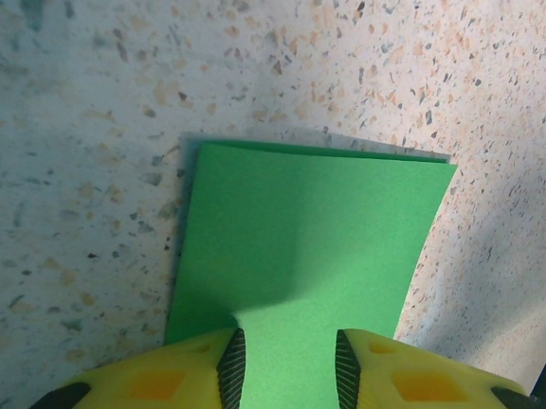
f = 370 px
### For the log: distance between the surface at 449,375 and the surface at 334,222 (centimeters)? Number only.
4.6

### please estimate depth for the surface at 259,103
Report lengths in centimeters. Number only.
7.4

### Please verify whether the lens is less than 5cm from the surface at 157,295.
Nope.

